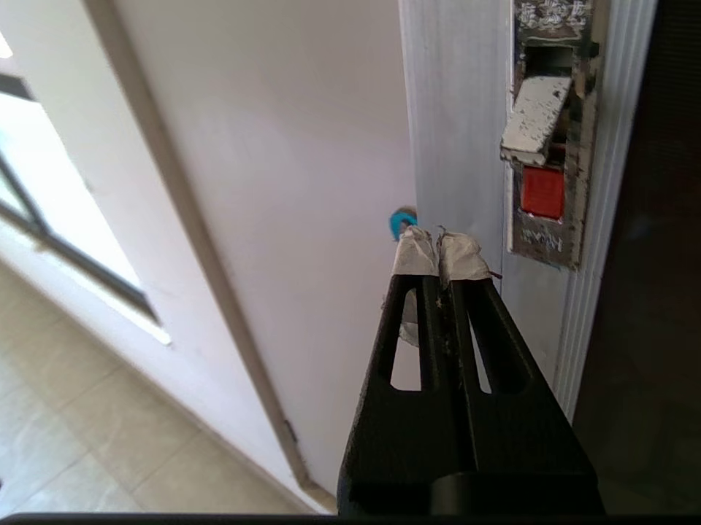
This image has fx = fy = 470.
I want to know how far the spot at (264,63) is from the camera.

50.7 cm

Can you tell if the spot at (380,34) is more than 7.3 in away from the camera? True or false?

True

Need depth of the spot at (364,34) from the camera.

40.2 cm

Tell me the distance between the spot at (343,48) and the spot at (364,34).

2.9 cm

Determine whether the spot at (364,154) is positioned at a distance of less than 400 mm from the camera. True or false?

False

